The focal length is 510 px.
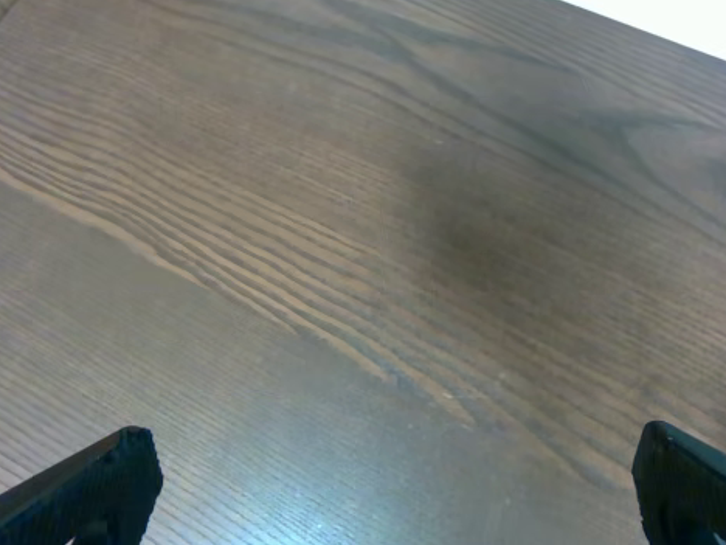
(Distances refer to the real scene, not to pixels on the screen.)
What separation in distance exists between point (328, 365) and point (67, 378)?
186 mm

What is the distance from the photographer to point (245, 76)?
16.92 inches

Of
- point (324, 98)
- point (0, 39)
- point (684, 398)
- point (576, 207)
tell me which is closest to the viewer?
point (684, 398)

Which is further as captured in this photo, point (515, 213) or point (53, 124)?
point (53, 124)

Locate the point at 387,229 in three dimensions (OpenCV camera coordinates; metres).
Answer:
(0.019, -0.033, 0.382)

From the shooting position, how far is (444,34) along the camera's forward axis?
1.411ft

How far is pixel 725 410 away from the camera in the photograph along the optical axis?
1.073 feet

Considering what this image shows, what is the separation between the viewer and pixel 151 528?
1.089ft

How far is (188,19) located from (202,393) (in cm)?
32.7

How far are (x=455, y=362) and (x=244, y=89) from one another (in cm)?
28.2

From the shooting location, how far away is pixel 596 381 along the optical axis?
33.9 cm

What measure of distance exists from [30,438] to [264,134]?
27.8 centimetres

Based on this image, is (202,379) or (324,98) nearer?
(202,379)

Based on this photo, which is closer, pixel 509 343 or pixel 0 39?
pixel 509 343

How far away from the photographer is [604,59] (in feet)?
1.36

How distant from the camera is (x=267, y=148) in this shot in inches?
16.07

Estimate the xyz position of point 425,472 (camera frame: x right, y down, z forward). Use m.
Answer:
(0.042, 0.132, 0.330)

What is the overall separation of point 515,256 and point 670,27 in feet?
0.78

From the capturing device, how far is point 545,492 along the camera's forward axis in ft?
1.05

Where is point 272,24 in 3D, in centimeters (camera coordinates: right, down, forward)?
(-7.9, -21.8, 44.4)

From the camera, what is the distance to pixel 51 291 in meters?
0.38

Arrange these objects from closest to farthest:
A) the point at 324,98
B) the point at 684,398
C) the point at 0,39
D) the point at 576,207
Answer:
1. the point at 684,398
2. the point at 576,207
3. the point at 324,98
4. the point at 0,39
